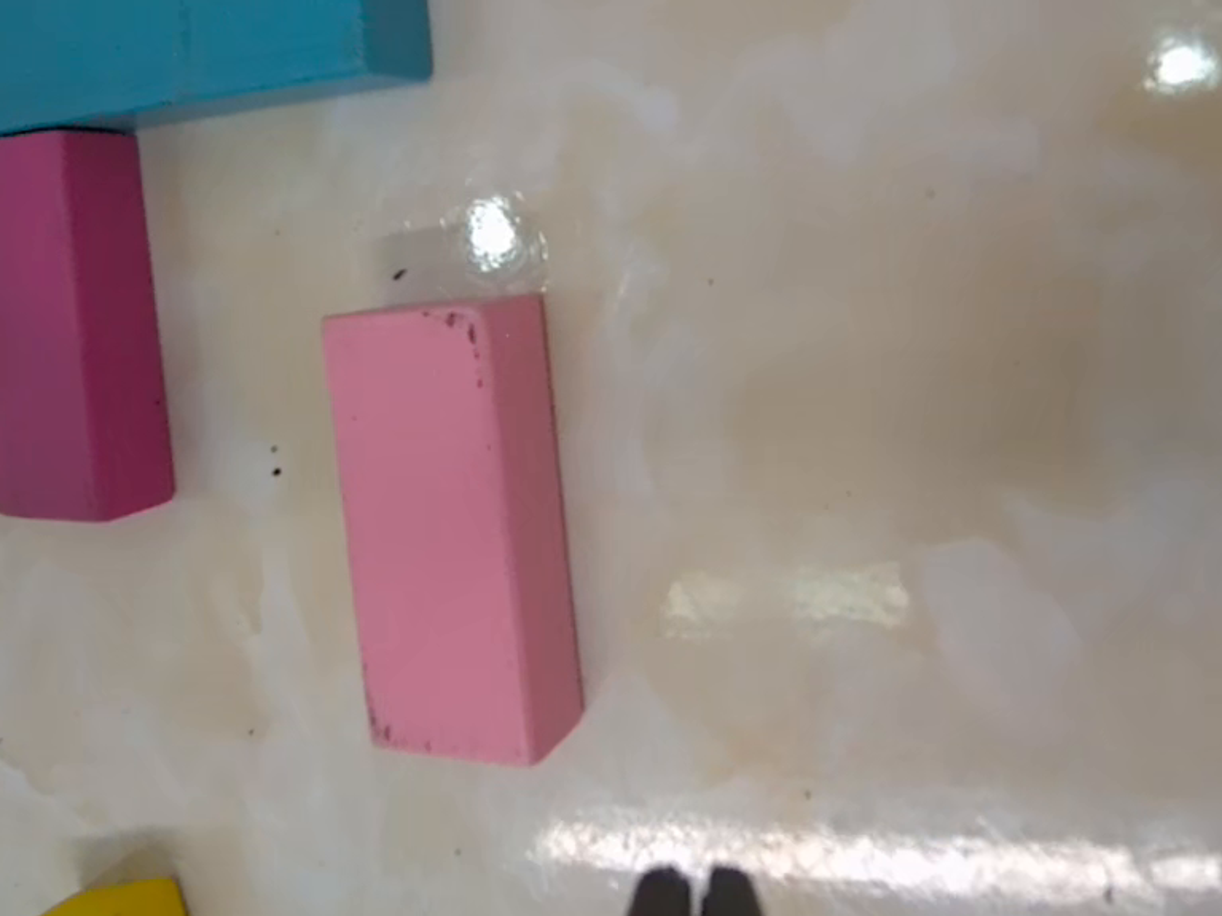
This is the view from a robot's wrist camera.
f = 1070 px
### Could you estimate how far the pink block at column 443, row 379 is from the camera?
about 0.145 metres

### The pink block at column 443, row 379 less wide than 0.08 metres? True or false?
true

